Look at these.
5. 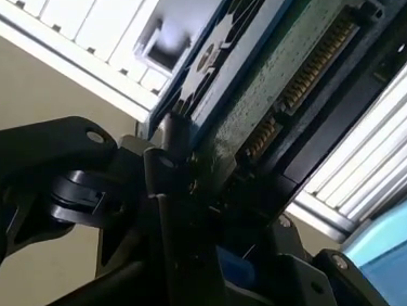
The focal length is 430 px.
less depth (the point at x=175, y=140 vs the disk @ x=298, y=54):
The disk @ x=298, y=54
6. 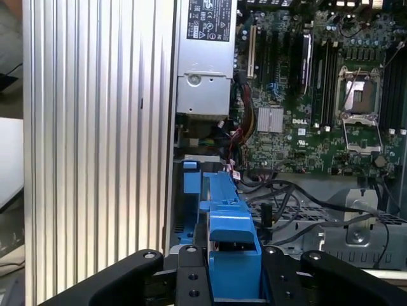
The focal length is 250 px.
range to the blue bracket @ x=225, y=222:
4.5 in
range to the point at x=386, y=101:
17.7 in
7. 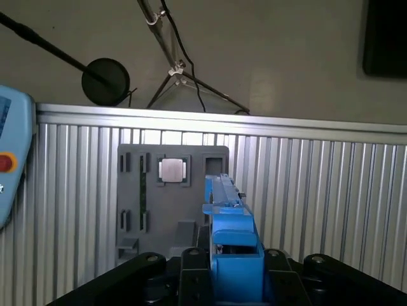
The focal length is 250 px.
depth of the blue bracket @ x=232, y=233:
4.5 in
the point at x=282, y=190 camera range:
18.8 in
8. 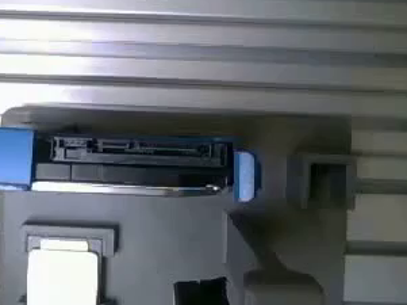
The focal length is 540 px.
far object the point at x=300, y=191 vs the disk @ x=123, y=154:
The point at x=300, y=191
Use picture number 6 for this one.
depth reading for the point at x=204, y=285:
3.5 in
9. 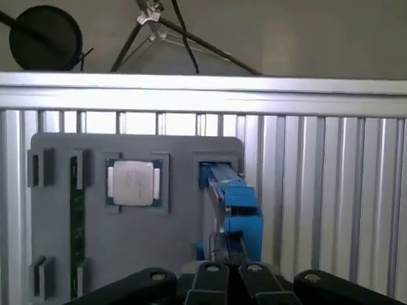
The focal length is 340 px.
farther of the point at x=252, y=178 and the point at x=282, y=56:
The point at x=282, y=56
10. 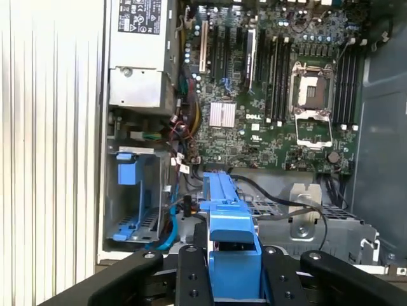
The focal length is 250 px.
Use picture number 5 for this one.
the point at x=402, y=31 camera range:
3.9 in
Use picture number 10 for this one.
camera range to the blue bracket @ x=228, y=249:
4.5 in
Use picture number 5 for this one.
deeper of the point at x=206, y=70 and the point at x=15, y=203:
The point at x=206, y=70
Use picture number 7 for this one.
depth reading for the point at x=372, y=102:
50.1 in
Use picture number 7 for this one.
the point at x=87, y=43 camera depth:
49.1 in
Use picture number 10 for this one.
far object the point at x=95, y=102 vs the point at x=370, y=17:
The point at x=370, y=17
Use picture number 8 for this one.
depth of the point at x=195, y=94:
13.1 in
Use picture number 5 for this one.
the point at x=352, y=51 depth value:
4.1 in
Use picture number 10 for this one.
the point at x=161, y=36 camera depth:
11.8 in
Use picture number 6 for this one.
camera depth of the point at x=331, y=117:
17.6 in
